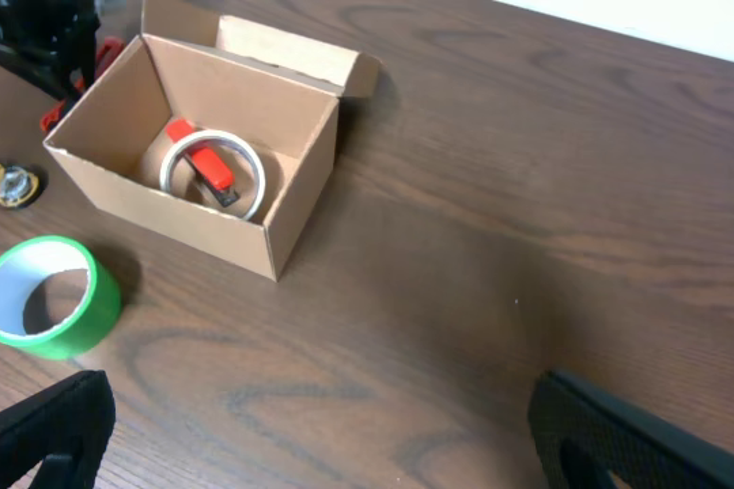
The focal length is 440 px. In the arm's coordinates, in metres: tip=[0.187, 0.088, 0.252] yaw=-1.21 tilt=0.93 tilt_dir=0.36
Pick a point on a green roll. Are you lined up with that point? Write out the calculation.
Green roll: pixel (48, 256)
Going straight down, the gripper lands at: (317, 461)
Offset right in the picture ≈ -0.228 m
Offset up in the picture ≈ 0.150 m
Picture right, in the arm's axes = (cos(yaw), sin(yaw)) = (cos(-1.21), sin(-1.21)) = (0.353, -0.936)
Picture up, in the arm's axes = (-sin(yaw), cos(yaw)) = (0.936, 0.353)
Move = offset right × picture right + offset up × picture up = -0.228 × (0.353, -0.936) + 0.150 × (0.936, 0.353) = (0.060, 0.266) m
Target = tip + move = (0.187, 0.088) + (0.060, 0.266) = (0.247, 0.354) m
Length of the move = √(0.060² + 0.266²) = 0.273 m
Lined up (within 0.02 m)? 0.273 ≥ 0.02, so no
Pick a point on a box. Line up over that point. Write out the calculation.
Box: pixel (211, 68)
Going straight down, the gripper lands at: (317, 461)
Offset right in the picture ≈ -0.098 m
Offset up in the picture ≈ 0.310 m
Picture right, in the arm's axes = (cos(yaw), sin(yaw)) = (cos(-1.21), sin(-1.21)) = (0.353, -0.936)
Picture up, in the arm's axes = (-sin(yaw), cos(yaw)) = (0.936, 0.353)
Move = offset right × picture right + offset up × picture up = -0.098 × (0.353, -0.936) + 0.310 × (0.936, 0.353) = (0.256, 0.201) m
Target = tip + move = (0.187, 0.088) + (0.256, 0.201) = (0.443, 0.289) m
Length of the move = √(0.256² + 0.201²) = 0.325 m
Lined up before the move (within 0.02 m)? 0.325 ≥ 0.02, so no
